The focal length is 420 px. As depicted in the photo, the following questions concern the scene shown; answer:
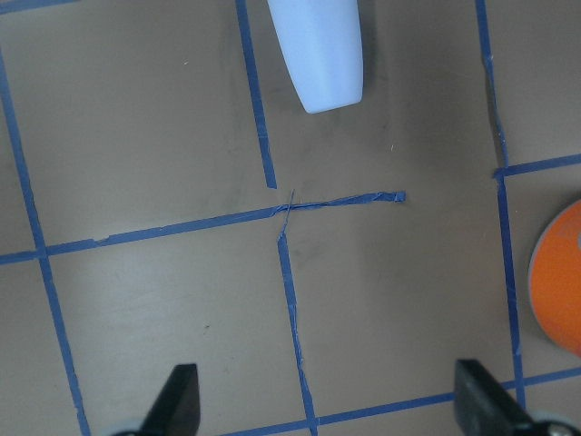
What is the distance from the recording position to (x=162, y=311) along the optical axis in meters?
0.440

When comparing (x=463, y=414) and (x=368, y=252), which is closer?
(x=463, y=414)

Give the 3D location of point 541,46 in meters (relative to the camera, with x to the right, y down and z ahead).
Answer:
(0.254, -0.175, 0.426)

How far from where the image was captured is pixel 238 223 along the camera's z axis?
43.3 centimetres

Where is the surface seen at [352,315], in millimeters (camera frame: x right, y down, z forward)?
(65, 102, 448)

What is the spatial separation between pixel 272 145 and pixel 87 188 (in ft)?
0.626

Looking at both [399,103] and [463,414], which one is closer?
[463,414]

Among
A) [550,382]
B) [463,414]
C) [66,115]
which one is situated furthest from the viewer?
[550,382]

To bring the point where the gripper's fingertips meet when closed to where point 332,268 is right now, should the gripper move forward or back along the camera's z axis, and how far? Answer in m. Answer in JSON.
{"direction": "forward", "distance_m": 0.281}

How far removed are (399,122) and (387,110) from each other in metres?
0.018

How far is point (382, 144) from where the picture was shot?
43.0 cm

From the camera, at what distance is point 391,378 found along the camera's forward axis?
1.502 ft

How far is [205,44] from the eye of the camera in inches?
16.24

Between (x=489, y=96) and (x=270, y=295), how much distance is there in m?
0.305

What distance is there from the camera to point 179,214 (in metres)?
0.429

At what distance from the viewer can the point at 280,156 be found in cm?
42.7

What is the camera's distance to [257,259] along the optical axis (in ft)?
1.436

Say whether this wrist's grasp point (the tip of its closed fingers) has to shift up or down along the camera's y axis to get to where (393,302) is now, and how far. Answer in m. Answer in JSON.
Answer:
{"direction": "down", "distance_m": 0.031}

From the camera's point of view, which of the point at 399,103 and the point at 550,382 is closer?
the point at 399,103

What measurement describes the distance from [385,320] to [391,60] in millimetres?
268

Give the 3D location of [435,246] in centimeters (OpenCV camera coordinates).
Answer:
(15.1, 2.8, 44.4)

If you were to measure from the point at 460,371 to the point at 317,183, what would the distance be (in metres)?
0.306

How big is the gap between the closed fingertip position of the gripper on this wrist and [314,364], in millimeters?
308

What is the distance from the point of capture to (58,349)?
1.444ft

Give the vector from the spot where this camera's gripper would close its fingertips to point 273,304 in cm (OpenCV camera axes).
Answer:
(-3.1, 3.2, 28.3)

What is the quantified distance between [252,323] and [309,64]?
26.3 cm

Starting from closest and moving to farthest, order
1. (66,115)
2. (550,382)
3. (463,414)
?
(463,414) < (66,115) < (550,382)
